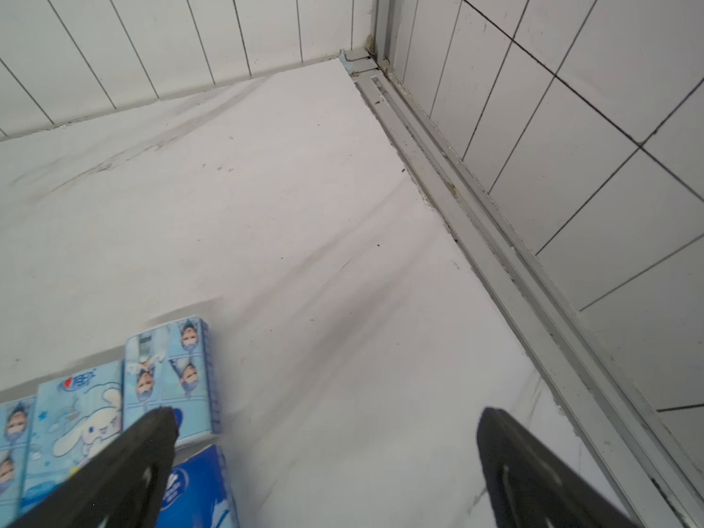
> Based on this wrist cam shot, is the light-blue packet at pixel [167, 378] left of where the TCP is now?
Yep.
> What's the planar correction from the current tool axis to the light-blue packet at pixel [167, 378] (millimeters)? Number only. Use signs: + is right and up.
(-103, -75)
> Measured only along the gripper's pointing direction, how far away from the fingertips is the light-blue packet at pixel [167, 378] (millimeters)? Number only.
83
